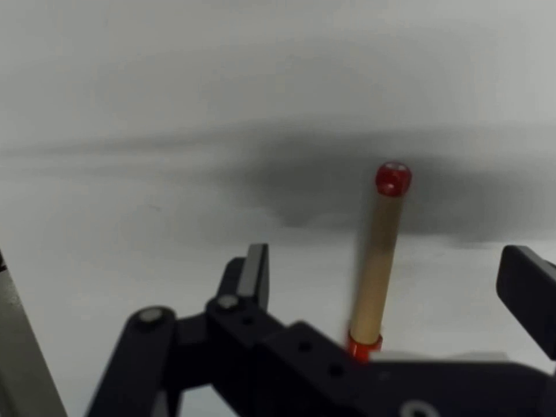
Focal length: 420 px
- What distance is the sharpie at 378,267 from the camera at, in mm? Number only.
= 192
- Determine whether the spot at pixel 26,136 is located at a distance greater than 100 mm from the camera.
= Yes.
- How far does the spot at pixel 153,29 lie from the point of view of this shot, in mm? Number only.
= 176
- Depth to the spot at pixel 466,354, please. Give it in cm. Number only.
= 20.8
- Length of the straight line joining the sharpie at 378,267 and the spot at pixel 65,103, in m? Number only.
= 0.160
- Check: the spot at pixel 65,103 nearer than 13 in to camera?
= Yes.
